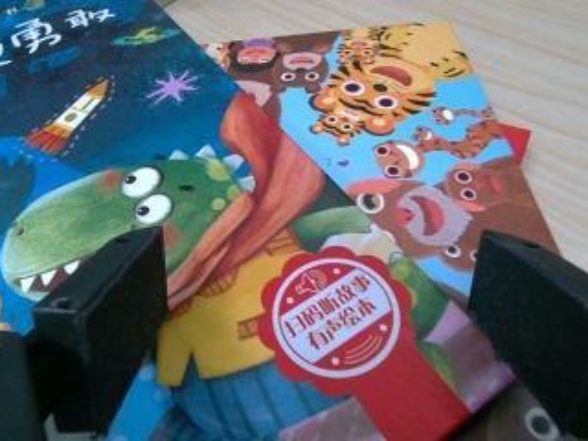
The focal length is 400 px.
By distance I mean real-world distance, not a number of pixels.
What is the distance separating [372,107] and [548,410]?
0.359 ft

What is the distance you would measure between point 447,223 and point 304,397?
2.60 inches

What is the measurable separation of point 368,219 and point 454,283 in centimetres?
2.7

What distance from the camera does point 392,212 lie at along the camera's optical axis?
0.120 metres

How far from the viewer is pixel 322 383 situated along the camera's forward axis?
0.079 meters

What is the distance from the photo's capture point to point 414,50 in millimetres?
168

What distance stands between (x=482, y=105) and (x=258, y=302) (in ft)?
0.362

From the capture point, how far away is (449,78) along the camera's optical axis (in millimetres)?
155

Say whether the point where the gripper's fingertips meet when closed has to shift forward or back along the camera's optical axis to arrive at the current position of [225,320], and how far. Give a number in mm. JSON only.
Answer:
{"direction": "back", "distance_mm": 25}

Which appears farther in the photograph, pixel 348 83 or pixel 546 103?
pixel 546 103

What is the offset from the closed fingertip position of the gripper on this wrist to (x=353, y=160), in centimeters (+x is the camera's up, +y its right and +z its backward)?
(2.6, 1.5, -2.0)

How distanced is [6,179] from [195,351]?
8.9 cm

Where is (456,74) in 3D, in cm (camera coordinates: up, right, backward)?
(5.6, 6.3, -15.6)

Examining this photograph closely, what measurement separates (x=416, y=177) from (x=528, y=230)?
34mm

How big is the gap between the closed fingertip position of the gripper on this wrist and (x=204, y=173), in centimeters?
3.7

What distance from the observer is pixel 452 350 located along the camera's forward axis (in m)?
0.082

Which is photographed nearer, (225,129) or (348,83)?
(225,129)

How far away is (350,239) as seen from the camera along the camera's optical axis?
0.322 ft

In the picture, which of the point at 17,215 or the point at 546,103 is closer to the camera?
the point at 17,215

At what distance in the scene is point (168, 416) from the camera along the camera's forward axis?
77mm

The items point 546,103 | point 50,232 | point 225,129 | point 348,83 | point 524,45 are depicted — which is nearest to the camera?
point 50,232

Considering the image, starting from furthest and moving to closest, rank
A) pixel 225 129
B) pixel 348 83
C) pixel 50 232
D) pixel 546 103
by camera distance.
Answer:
pixel 546 103
pixel 348 83
pixel 225 129
pixel 50 232

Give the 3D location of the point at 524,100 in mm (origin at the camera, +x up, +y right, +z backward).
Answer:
(55, 105, -185)

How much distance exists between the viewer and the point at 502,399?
7.8 cm

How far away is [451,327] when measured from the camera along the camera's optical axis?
0.085 metres

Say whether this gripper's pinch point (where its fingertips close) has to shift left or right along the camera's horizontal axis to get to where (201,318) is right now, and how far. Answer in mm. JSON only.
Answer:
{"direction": "left", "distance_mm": 25}

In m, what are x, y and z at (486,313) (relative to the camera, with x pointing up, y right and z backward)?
(-0.019, 0.040, -0.084)
